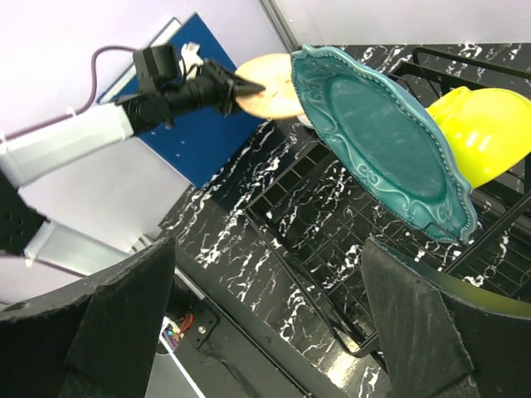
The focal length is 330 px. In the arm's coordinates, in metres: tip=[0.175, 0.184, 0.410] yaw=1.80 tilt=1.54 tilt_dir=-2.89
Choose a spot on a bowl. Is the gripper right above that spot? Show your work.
Bowl: at (489, 124)
Spot straight below the gripper: (419, 379)
Error right in the picture ~ 0.135 m
Error up in the picture ~ 0.121 m
Picture right, in the arm's axes = (cos(yaw), sin(yaw)) = (cos(1.80), sin(1.80)) = (-0.227, 0.974)
Picture up, in the arm's axes = (-sin(yaw), cos(yaw)) = (-0.974, -0.227)
Move = error right * picture right + error up * picture up = 0.135 * (-0.227, 0.974) + 0.121 * (-0.974, -0.227) = (-0.148, 0.104) m
Target = tip + move = (0.175, 0.184) + (-0.148, 0.104) = (0.027, 0.288) m
Length of the move = sqrt((-0.148)**2 + 0.104**2) = 0.181 m
Lined up (within 0.02 m)? 0.181 >= 0.02, so no
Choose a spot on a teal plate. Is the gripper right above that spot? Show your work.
Teal plate: at (382, 124)
Spot straight below the gripper: (419, 379)
Error right in the picture ~ 0.062 m (measured in the arm's xy plane; from this camera angle, the point appears left of the landing spot)
Error up in the picture ~ 0.130 m
Picture right, in the arm's axes = (cos(yaw), sin(yaw)) = (cos(1.80), sin(1.80)) = (-0.227, 0.974)
Picture up, in the arm's axes = (-sin(yaw), cos(yaw)) = (-0.974, -0.227)
Move = error right * picture right + error up * picture up = 0.062 * (-0.227, 0.974) + 0.130 * (-0.974, -0.227) = (-0.141, 0.031) m
Target = tip + move = (0.175, 0.184) + (-0.141, 0.031) = (0.034, 0.215) m
Length of the move = sqrt((-0.141)**2 + 0.031**2) = 0.144 m
Lined up (within 0.02 m)? 0.144 >= 0.02, so no
